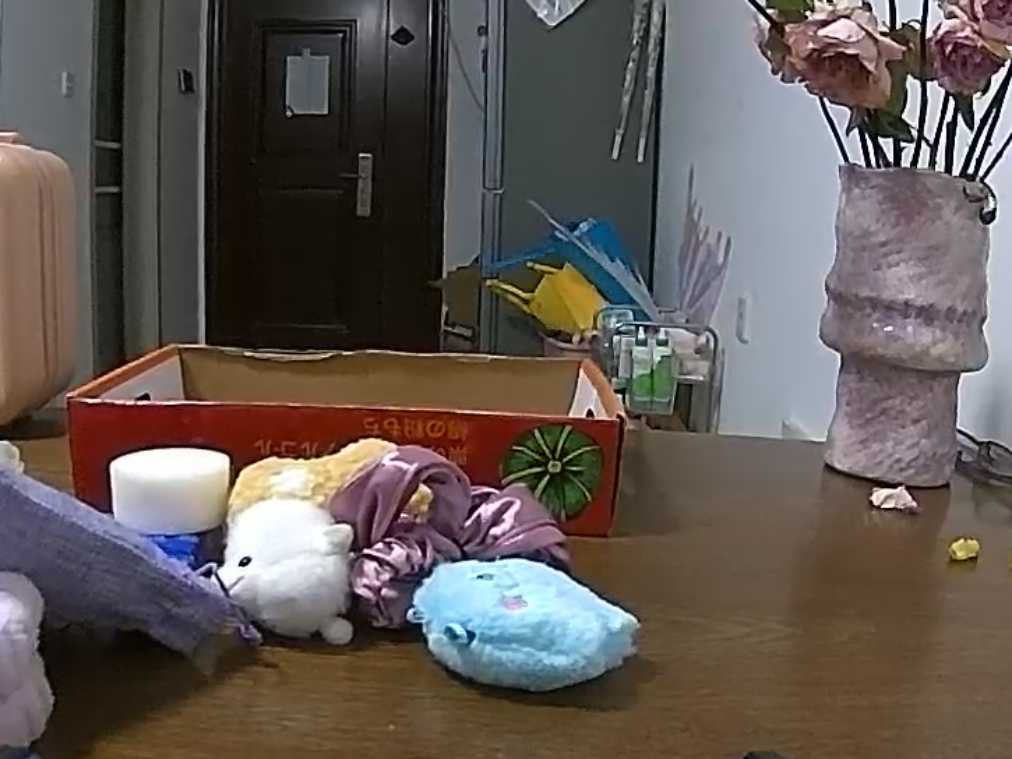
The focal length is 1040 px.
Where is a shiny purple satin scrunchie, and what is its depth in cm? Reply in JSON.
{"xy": [469, 523], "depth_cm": 49.7}
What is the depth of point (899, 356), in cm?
71.3
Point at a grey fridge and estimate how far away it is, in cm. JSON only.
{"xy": [546, 77], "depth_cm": 315.8}
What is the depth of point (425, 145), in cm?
502.1
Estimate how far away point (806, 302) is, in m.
1.67
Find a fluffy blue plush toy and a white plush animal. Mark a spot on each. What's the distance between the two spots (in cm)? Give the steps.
Fluffy blue plush toy: pixel (515, 625), depth ≈ 40.3 cm
White plush animal: pixel (284, 568), depth ≈ 44.7 cm
Gap across the image ≈ 9.7 cm
Depth gap = 44.7 − 40.3 = 4.4 cm
Straight-line distance = √(gap across the image² + depth gap²) = √(9.7² + 4.4²) = 10.7 cm
